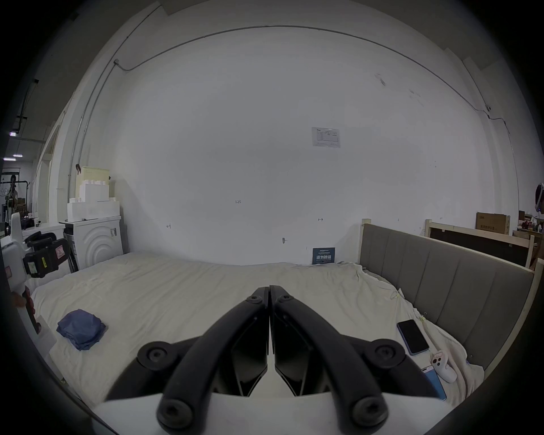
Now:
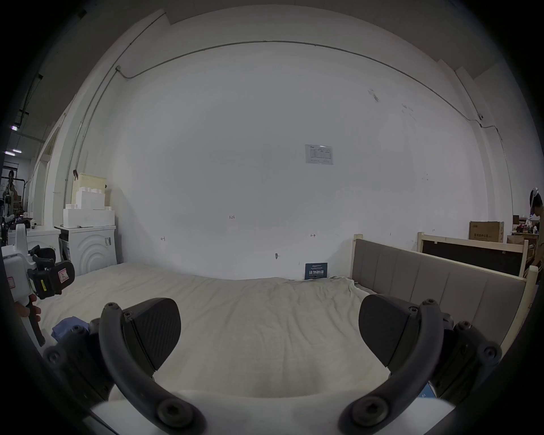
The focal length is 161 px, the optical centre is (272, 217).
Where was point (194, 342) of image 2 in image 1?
[201, 329]
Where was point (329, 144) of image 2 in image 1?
[335, 127]
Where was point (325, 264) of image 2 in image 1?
[333, 249]
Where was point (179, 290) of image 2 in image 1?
[185, 277]
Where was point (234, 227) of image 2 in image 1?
[240, 212]
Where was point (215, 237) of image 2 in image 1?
[221, 222]
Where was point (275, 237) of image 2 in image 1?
[282, 221]
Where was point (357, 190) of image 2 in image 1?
[365, 174]
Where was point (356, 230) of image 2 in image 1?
[364, 215]
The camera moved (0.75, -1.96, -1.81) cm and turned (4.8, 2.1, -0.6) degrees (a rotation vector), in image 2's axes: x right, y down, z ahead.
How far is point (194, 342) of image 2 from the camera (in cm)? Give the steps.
Same point in image 1: (201, 329)
Lens distortion: too large to triangulate
Depth: about 41.9 cm
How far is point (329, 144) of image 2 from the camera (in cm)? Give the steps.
Same point in image 1: (335, 127)
Lens distortion: too large to triangulate
Depth: about 118.0 cm
